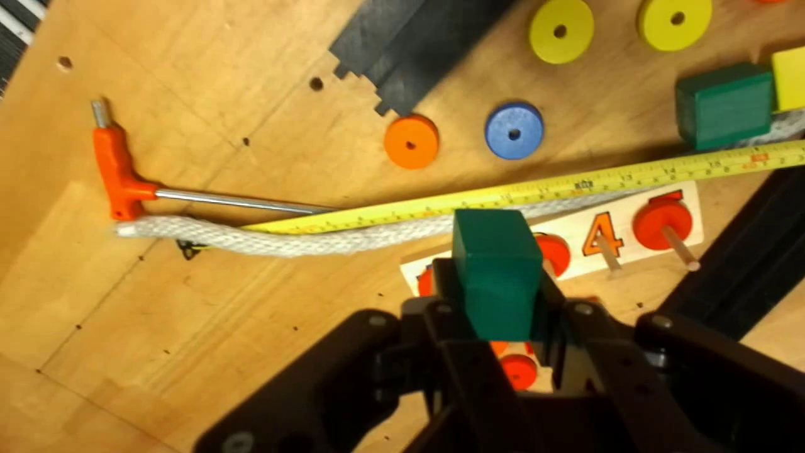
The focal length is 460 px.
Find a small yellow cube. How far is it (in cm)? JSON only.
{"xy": [783, 85], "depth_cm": 26.0}
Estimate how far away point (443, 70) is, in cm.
28.3
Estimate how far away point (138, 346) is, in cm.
46.2
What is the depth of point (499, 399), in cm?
8.5
